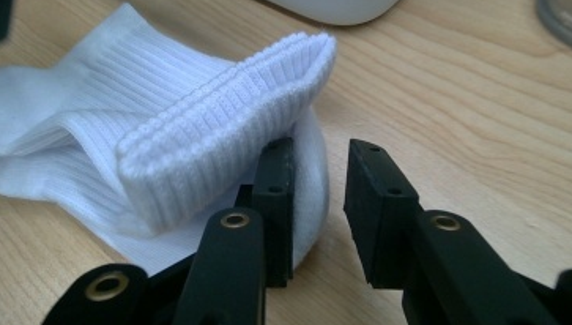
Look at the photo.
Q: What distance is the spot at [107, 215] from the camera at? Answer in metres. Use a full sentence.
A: Relative to the camera, the spot at [107, 215] sits at a depth of 0.106 m.
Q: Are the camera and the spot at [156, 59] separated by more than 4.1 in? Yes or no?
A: yes
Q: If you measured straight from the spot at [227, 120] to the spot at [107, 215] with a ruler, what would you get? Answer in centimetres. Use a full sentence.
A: The estimated distance from the spot at [107, 215] to the spot at [227, 120] is 4.8 cm.
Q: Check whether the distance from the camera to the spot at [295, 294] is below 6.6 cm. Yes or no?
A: no
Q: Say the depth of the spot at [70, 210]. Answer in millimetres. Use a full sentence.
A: Relative to the camera, the spot at [70, 210] sits at a depth of 111 mm.
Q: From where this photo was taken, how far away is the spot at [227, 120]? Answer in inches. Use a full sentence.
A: The spot at [227, 120] is at a depth of 3.8 in.
